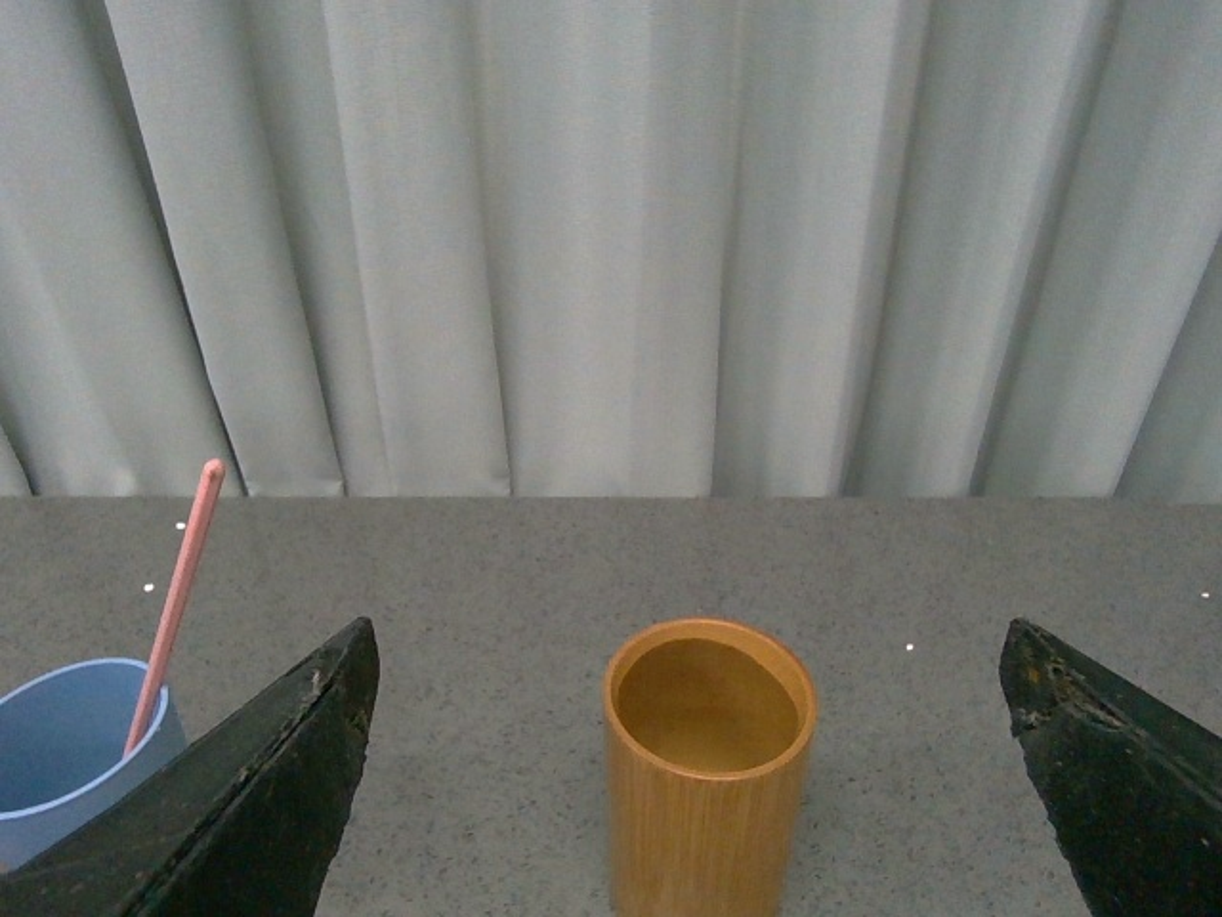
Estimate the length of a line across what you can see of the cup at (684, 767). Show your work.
Actual size ≈ 7.6 cm
Opposite edges: (608, 767), (806, 767)
Apparent size = 806 − 608 = 198 px
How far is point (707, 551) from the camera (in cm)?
57.8
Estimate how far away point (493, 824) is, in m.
0.39
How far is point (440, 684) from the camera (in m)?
0.47
